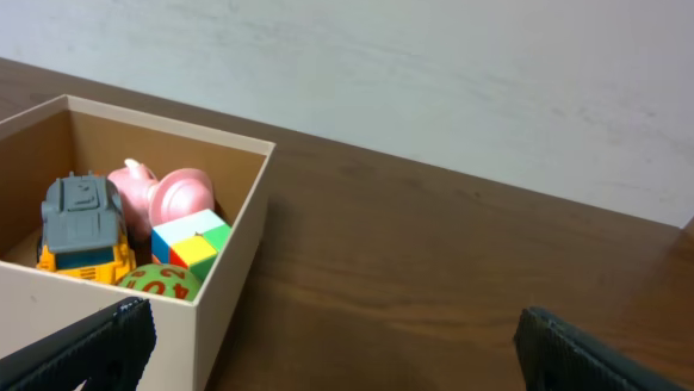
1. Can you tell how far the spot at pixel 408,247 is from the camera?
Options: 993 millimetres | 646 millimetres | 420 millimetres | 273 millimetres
420 millimetres
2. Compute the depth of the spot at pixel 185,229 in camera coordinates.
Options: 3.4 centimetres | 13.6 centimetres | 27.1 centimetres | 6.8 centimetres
27.1 centimetres
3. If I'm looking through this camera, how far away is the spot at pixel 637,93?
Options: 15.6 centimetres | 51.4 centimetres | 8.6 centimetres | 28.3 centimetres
51.4 centimetres
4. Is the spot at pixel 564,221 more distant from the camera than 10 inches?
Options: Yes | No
Yes
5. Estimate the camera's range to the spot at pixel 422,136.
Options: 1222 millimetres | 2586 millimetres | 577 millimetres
577 millimetres
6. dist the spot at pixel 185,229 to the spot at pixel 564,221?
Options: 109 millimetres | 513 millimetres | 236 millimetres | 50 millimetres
513 millimetres
